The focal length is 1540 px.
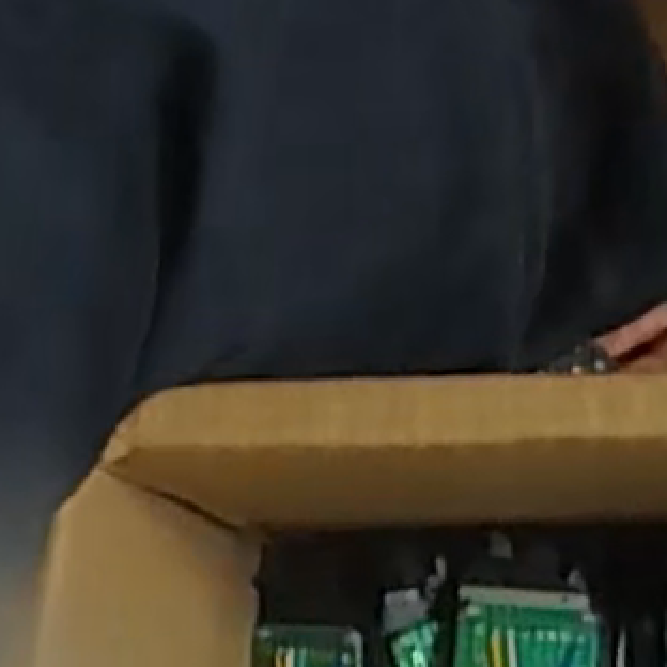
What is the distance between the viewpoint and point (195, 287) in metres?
0.246

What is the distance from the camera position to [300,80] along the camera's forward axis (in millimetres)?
244

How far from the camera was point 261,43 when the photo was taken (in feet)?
0.752

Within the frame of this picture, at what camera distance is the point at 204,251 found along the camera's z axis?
0.243 meters

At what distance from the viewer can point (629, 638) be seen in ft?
1.797

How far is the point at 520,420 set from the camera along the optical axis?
281 mm

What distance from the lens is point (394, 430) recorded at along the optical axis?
282 millimetres

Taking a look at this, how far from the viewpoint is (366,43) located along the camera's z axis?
0.258 metres

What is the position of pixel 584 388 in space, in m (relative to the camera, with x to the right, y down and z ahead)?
(0.046, 0.010, 0.283)

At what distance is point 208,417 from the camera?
0.284 m
